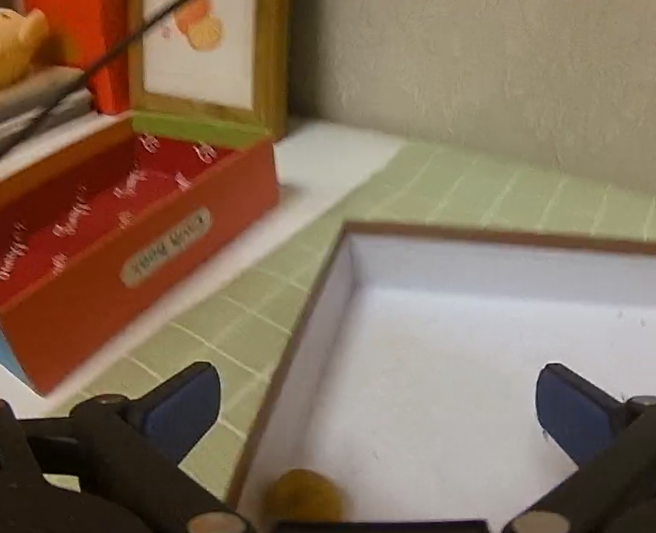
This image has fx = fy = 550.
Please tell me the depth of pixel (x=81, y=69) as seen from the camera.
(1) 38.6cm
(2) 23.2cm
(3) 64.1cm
3
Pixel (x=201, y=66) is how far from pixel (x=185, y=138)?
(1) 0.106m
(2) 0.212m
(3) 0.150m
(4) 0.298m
3
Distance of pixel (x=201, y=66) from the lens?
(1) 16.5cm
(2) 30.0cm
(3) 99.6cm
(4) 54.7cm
4
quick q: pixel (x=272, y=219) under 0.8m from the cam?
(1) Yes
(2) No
1
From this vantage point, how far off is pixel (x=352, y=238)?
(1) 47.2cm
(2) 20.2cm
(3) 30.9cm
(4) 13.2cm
3
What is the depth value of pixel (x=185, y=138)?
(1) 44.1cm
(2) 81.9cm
1
